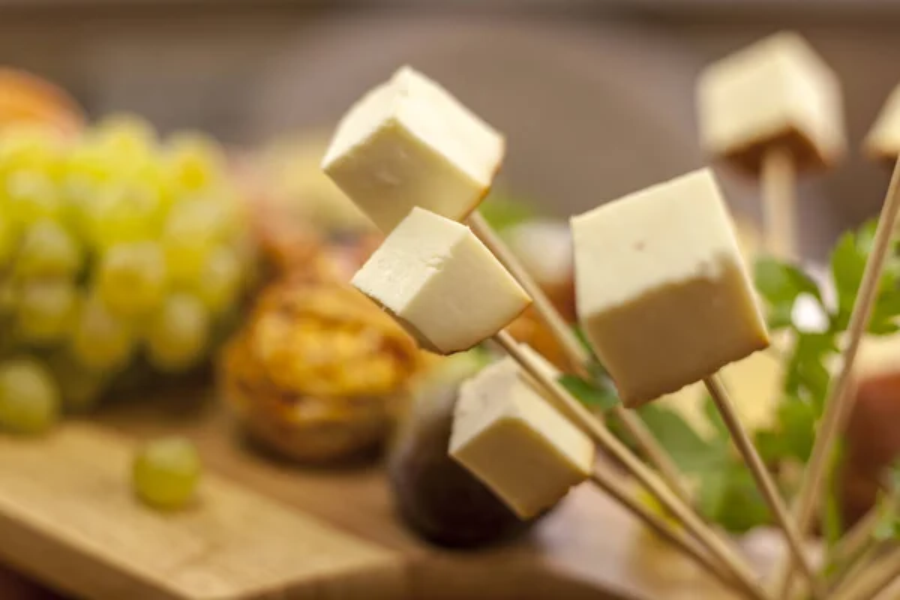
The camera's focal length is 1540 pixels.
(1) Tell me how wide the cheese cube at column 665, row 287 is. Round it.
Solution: Around 2 centimeters across.
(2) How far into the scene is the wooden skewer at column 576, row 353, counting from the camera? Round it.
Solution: Depth: 25 centimeters.
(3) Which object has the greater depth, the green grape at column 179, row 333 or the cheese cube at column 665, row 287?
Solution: I think the green grape.
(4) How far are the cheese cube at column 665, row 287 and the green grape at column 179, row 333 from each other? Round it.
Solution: I'd say 14 centimeters.
